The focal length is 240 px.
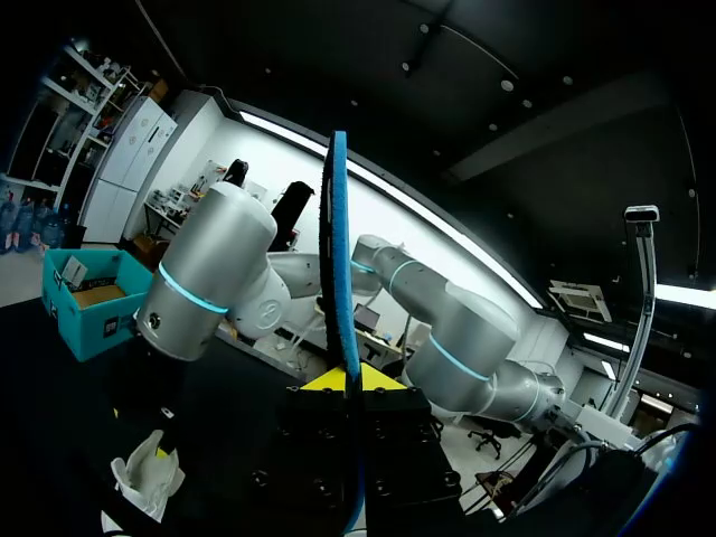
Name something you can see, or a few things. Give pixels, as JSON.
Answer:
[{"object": "blue insole", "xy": [337, 247]}]

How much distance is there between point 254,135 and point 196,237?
3.797 metres

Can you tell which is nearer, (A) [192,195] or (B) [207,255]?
(B) [207,255]

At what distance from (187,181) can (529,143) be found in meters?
4.365

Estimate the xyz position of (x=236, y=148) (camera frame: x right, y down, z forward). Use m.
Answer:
(-1.844, -1.951, 2.940)

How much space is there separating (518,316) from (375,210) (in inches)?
135.86

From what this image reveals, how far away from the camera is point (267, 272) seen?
11.09 inches

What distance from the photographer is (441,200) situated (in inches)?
120.96

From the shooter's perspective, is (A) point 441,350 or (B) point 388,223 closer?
(A) point 441,350

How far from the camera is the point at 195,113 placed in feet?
7.236

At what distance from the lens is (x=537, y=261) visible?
11.048 feet

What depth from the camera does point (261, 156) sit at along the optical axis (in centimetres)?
301.8

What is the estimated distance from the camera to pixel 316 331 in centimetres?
310.5

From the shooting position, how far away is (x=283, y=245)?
2.529 metres

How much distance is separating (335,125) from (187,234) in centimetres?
326.9

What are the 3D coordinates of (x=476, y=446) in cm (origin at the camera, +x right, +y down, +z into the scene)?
(168.5, 242.2, 233.7)

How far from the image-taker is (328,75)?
2244 millimetres

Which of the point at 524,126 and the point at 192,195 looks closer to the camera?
the point at 524,126
